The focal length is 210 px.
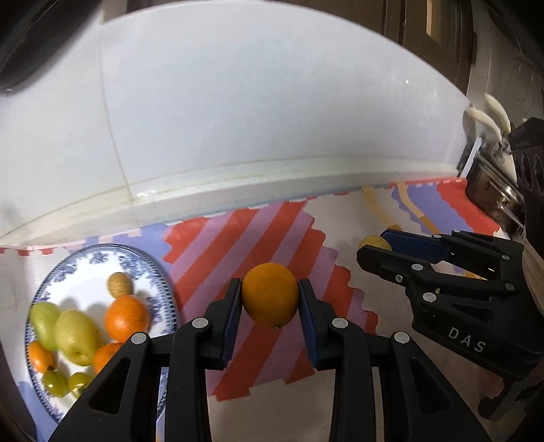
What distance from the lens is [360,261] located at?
0.142 metres

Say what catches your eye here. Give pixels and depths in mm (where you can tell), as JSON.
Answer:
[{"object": "blue-and-white plate", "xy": [159, 271], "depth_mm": 178}, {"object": "colourful patterned mat", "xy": [258, 234], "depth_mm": 236}, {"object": "metal appliance", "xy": [492, 190]}, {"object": "brown kiwi", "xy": [120, 284], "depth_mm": 152}, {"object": "white tiled wall", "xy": [272, 118], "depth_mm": 202}]

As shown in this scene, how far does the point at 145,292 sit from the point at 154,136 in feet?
0.501

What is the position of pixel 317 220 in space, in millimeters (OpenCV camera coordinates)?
(60, -13, 258)

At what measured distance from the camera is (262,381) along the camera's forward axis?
0.130 meters

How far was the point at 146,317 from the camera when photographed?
0.135 meters

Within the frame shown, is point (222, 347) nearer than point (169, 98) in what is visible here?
Yes

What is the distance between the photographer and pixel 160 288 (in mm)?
167

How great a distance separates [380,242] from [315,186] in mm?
139

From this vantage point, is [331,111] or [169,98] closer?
[169,98]

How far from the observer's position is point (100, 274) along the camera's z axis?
17.2cm

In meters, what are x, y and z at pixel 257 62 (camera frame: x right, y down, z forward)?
(-0.012, -0.162, 0.151)

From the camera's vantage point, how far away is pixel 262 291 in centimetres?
10.3

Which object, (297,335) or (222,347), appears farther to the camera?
(297,335)

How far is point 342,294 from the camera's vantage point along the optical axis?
189mm

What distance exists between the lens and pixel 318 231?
0.812ft

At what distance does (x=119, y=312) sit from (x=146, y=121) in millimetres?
172

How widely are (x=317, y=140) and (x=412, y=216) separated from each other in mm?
203
